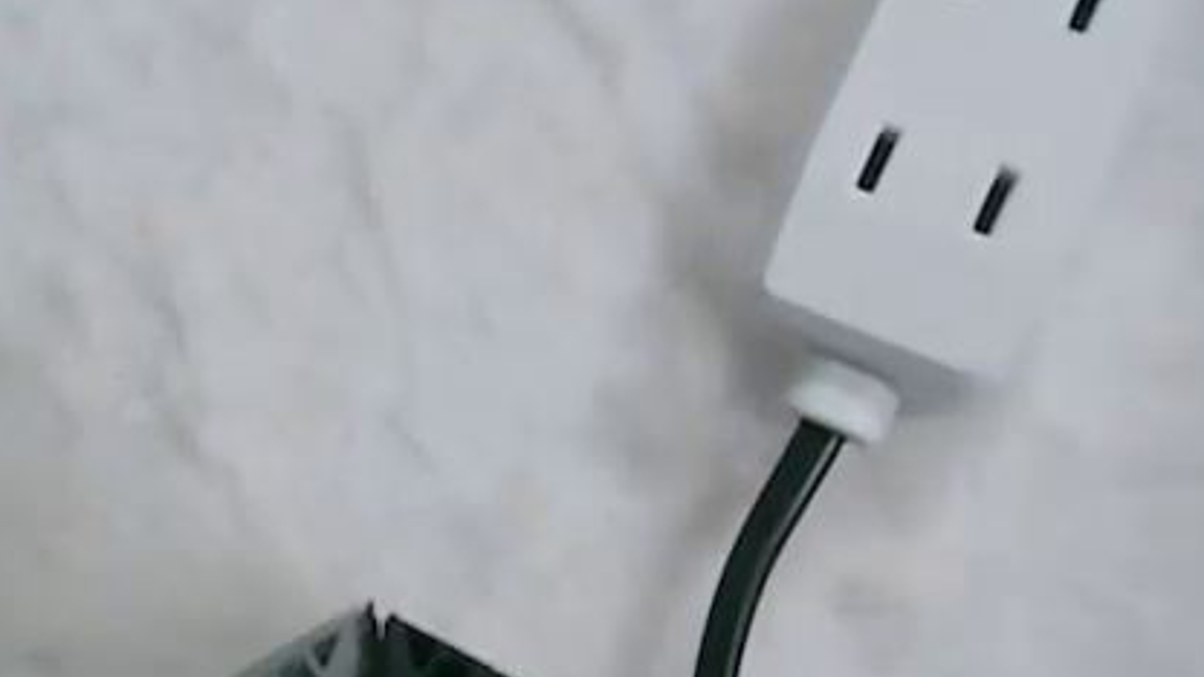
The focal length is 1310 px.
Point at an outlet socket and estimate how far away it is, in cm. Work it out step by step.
Location: (962, 151)
Endpoints: (837, 87), (1091, 193)
Size in the image = √((1091 - 837)² + (193 - 87)²) = 275 px
Real size ≈ 2.4 cm
Depth = focal length · real size / size in the image = 1310 · 2.4 / 275 = 11.4 cm
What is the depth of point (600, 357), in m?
0.14
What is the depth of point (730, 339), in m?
0.14
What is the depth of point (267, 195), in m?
0.16
